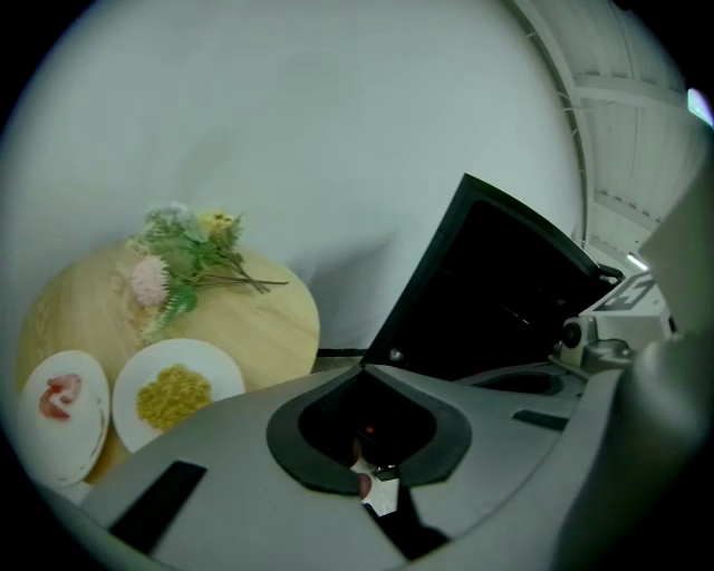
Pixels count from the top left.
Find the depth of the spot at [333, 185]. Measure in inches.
21.8 in
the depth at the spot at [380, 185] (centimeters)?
59.3 cm
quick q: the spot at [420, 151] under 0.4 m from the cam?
no
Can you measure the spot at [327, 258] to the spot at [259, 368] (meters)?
0.549 m
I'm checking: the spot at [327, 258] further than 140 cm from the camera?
no
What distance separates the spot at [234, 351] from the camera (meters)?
0.191 m
